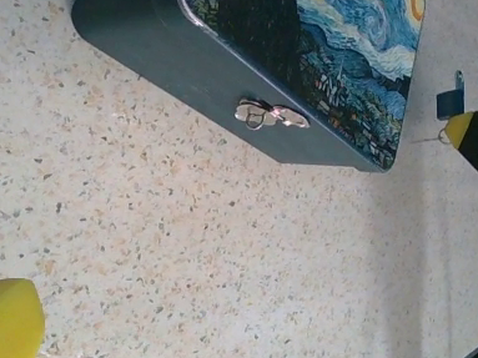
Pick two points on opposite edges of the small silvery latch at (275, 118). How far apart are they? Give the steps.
Real size ≈ 3.5 cm
Endpoints: (236, 110), (308, 126)
Apparent size = √((308 − 236)² + (126 − 110)²) = 74 px
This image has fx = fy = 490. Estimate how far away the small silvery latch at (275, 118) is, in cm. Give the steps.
Distance = focal length × real size / apparent size = 490 × 3.5 / 74 = 23.2 cm
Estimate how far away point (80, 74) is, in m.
0.210
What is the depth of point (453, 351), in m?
0.564
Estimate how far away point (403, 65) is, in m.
0.287
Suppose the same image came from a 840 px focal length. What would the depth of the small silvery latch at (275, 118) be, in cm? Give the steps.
Distance = focal length × real size / apparent size = 840 × 3.5 / 74 = 39.7 cm
